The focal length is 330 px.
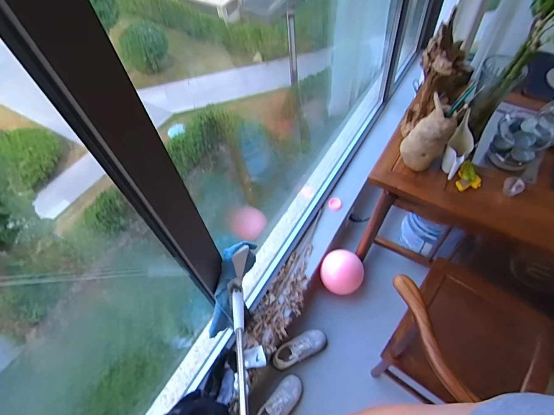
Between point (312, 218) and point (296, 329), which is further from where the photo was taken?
point (312, 218)

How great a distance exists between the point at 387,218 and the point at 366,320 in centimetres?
50.0

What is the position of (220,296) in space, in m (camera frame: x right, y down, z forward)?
(-0.161, 0.262, 0.980)

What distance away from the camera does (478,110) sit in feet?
3.187

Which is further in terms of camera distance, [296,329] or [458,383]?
[296,329]

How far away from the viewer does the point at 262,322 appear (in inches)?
52.57

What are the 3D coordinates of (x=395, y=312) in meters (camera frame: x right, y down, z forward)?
(0.508, 0.450, 1.386)

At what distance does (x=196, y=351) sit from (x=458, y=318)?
39.68 inches

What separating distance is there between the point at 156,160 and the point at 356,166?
1.391 metres

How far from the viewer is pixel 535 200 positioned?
0.959m

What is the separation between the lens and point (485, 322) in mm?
1083

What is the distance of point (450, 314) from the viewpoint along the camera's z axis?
114.7cm

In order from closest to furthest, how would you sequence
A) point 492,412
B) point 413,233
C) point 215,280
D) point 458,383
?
point 492,412, point 458,383, point 215,280, point 413,233

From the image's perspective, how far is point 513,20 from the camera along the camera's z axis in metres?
1.574

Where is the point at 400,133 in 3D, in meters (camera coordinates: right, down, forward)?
(0.427, -0.254, 1.135)

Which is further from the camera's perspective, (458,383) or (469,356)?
(469,356)

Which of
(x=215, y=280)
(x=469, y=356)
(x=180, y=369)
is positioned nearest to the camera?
(x=215, y=280)

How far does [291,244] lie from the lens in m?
1.502

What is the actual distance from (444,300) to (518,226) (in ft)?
1.146

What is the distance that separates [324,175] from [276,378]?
3.328ft

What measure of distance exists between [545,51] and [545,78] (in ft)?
0.514

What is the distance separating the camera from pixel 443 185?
3.290 ft

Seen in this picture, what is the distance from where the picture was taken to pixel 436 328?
1.196 meters
